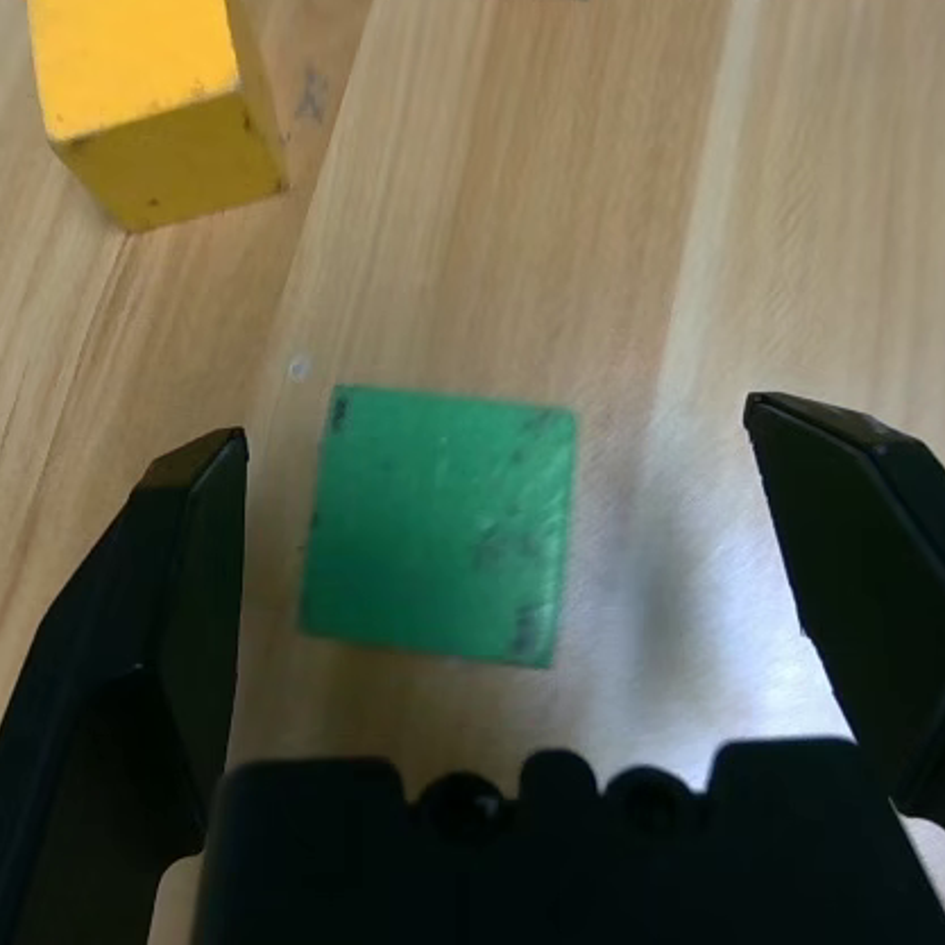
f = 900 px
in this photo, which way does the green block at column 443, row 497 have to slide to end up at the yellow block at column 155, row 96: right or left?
left

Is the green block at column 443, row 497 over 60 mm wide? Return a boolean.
false

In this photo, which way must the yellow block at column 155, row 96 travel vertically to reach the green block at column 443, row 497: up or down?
down

